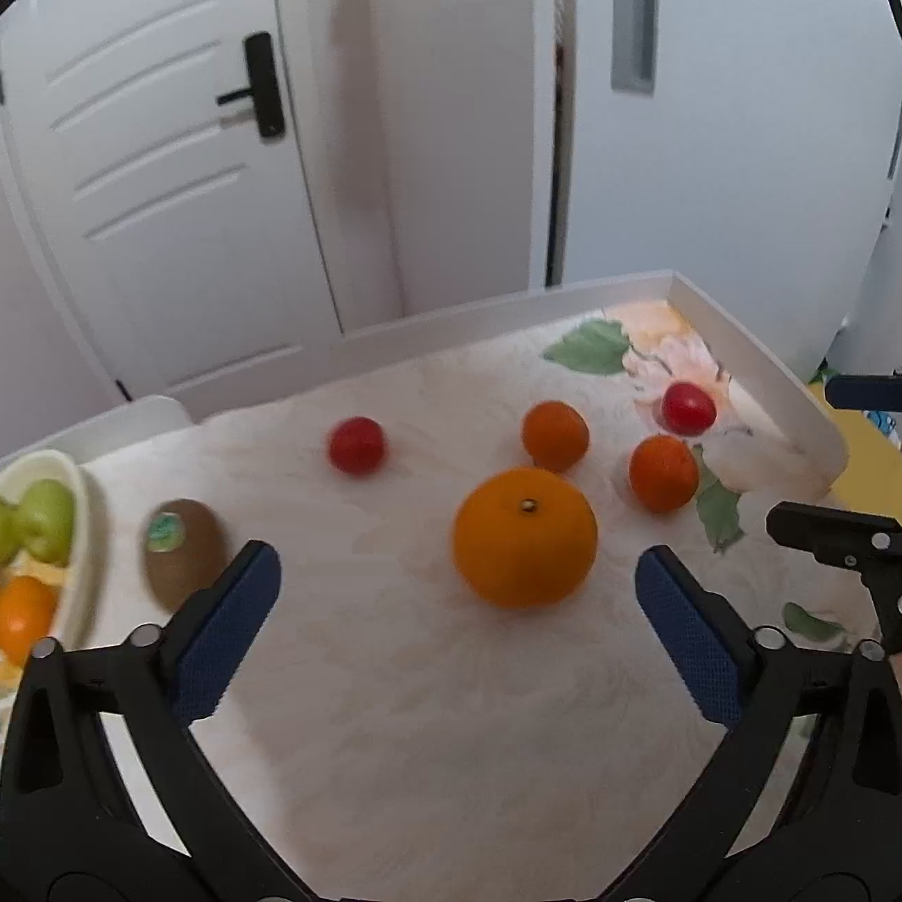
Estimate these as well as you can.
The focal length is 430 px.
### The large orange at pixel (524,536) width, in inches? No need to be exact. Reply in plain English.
Measured across, the large orange at pixel (524,536) comes to 2 in.

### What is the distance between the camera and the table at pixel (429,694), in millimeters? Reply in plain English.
The camera sees the table at pixel (429,694) at a depth of 149 mm.

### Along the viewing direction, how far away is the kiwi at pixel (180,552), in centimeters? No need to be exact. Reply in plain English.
The distance from the camera to the kiwi at pixel (180,552) is 16 cm.

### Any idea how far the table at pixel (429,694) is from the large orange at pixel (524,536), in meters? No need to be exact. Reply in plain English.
The distance separating the table at pixel (429,694) and the large orange at pixel (524,536) is roughly 0.08 m.

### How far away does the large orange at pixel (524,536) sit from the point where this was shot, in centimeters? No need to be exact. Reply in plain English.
The range from the camera to the large orange at pixel (524,536) is 15 cm.

